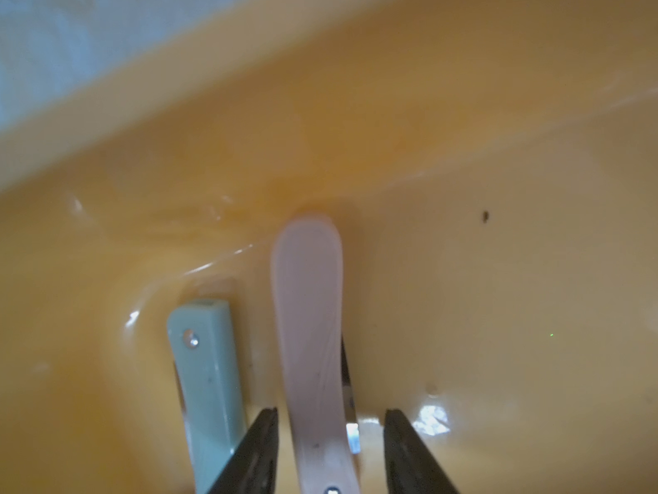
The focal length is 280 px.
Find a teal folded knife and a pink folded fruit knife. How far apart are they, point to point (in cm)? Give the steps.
Teal folded knife: pixel (207, 375), depth ≈ 9.2 cm
Pink folded fruit knife: pixel (308, 322), depth ≈ 8.8 cm
Offset in the image plane ≈ 3.7 cm
Depth offset = 9.2 - 8.8 = 0.4 cm
Straight-line distance = √(offset in the image plane² + depth offset²) = √(3.7² + 0.4²) = 3.7 cm
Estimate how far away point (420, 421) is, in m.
0.096
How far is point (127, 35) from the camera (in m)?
0.086
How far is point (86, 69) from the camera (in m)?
0.088
